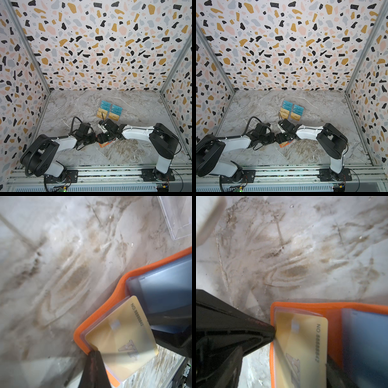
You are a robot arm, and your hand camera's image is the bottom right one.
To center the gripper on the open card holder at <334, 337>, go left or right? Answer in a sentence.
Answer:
Relative to the end effector, the open card holder at <334, 337> falls on the right.
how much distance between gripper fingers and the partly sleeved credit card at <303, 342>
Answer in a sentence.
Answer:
From the fingertips, the distance to the partly sleeved credit card at <303, 342> comes to 0.026m.
